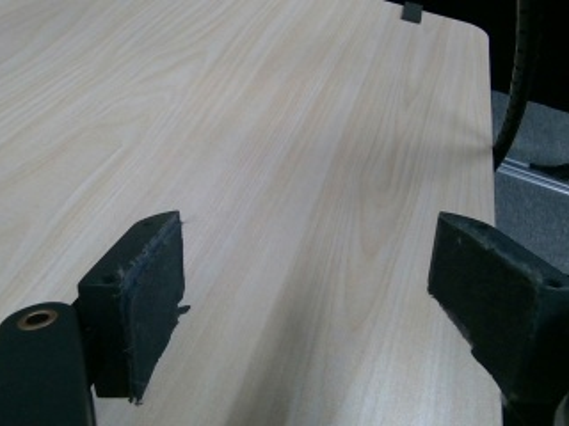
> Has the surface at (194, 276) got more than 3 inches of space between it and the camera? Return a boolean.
True
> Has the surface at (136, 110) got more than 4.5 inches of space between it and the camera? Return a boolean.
True
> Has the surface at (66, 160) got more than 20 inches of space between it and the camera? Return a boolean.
False
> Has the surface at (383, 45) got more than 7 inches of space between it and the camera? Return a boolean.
True
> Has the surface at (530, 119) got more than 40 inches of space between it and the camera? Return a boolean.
True
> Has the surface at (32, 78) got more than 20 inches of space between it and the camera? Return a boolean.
False
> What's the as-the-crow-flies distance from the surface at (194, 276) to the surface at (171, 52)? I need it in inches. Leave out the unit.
8.2
